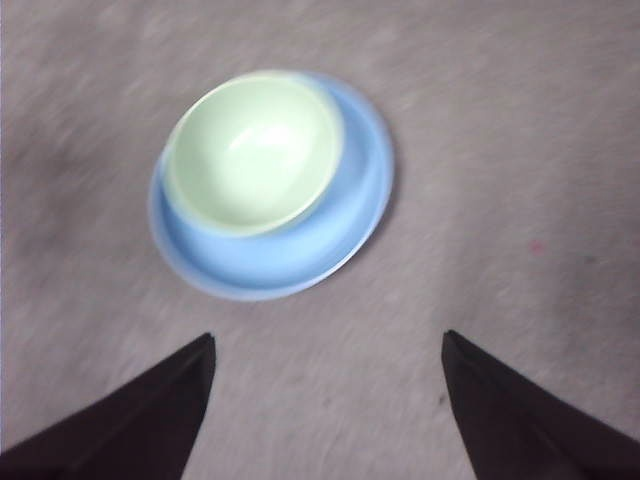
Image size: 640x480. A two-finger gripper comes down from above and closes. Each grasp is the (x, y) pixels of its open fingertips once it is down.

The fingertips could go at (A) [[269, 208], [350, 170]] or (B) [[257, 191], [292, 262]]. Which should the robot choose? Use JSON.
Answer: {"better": "B", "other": "slips"}

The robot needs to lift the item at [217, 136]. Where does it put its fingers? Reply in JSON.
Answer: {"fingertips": [[272, 174], [361, 128]]}

